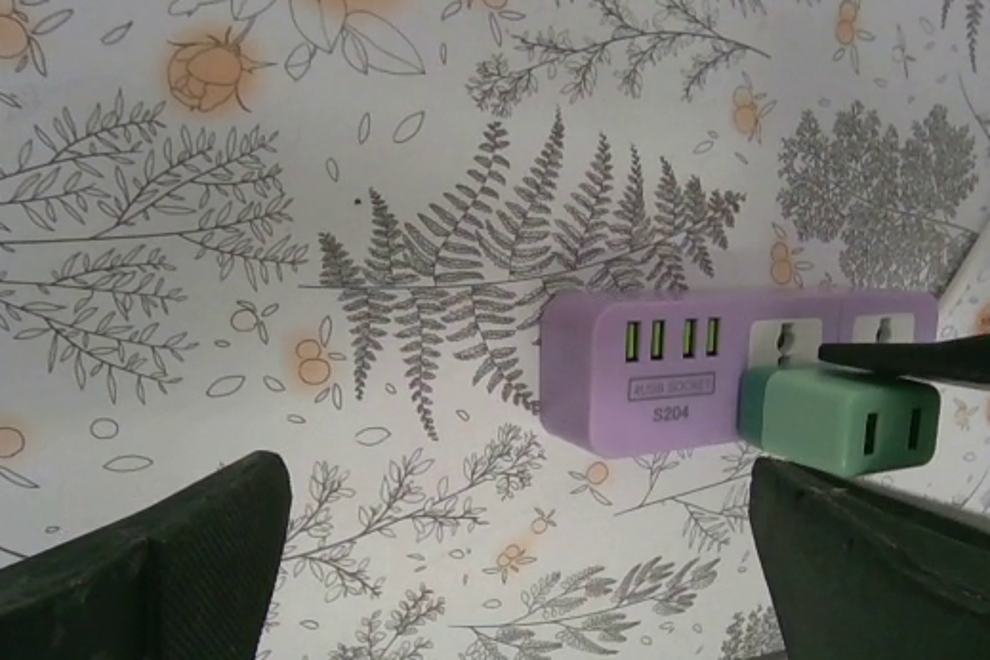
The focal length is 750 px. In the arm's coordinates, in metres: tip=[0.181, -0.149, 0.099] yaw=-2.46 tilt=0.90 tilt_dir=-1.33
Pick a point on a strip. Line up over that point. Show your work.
Strip: pixel (672, 374)
Spot straight below the gripper: (382, 415)
Offset right in the picture: about 0.085 m
Offset up in the picture: about 0.011 m
Picture right, in the arm's axes = (cos(yaw), sin(yaw)) = (cos(-2.46), sin(-2.46)) = (-0.777, -0.630)
Picture up, in the arm's axes = (-sin(yaw), cos(yaw)) = (0.630, -0.777)
Move = offset right * picture right + offset up * picture up = 0.085 * (-0.777, -0.630) + 0.011 * (0.630, -0.777) = (-0.059, -0.062) m
Target = tip + move = (0.181, -0.149) + (-0.059, -0.062) = (0.122, -0.211) m
Distance to move = sqrt((-0.059)^2 + (-0.062)^2) = 0.086 m
Lined up already (within 0.02 m)? 0.086 >= 0.02, so no
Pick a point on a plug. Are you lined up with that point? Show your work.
Plug: pixel (840, 424)
Spot straight below the gripper: (382, 415)
Offset right in the picture: about 0.111 m
Offset up in the picture: about -0.001 m
Picture right, in the arm's axes = (cos(yaw), sin(yaw)) = (cos(-2.46), sin(-2.46)) = (-0.777, -0.630)
Picture up, in the arm's axes = (-sin(yaw), cos(yaw)) = (0.630, -0.777)
Move = offset right * picture right + offset up * picture up = 0.111 * (-0.777, -0.630) + (-0.001) * (0.630, -0.777) = (-0.087, -0.069) m
Target = tip + move = (0.181, -0.149) + (-0.087, -0.069) = (0.094, -0.218) m
Distance to move = sqrt((-0.087)^2 + (-0.069)^2) = 0.111 m
Lined up (within 0.02 m)? 0.111 >= 0.02, so no
